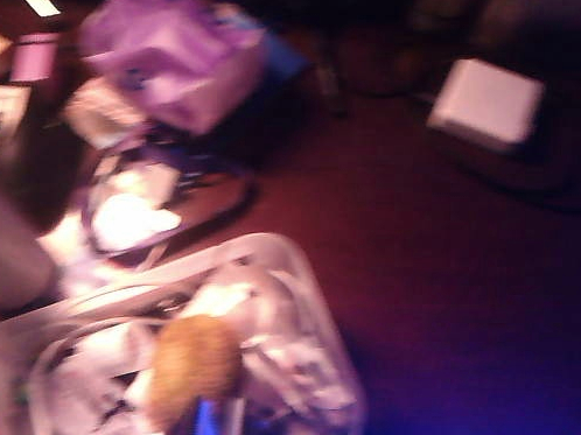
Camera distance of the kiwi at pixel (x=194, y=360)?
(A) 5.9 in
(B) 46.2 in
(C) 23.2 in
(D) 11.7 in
D
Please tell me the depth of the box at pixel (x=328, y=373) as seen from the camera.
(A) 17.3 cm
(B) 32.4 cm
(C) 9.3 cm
B
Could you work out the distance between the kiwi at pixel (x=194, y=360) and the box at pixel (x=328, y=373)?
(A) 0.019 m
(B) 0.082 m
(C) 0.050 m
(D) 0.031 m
B
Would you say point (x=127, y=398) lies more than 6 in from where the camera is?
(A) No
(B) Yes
B
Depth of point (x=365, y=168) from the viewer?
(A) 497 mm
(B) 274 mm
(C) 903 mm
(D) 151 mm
A
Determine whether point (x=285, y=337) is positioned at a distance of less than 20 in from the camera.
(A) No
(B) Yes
B
